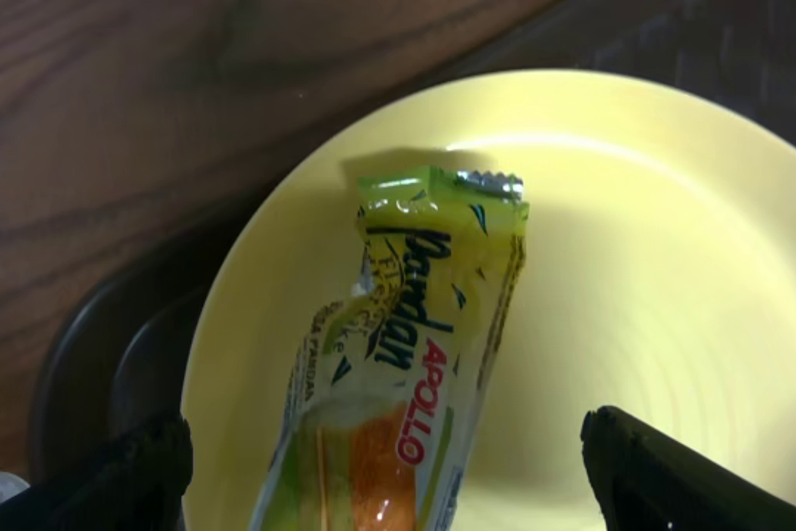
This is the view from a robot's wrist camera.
For the fingers to line up with the yellow plate @ (680, 317), the hand should shift 8.2cm right.
The yellow plate @ (680, 317) lies ahead of the gripper tips, along the gripper axis, by 4.1cm.
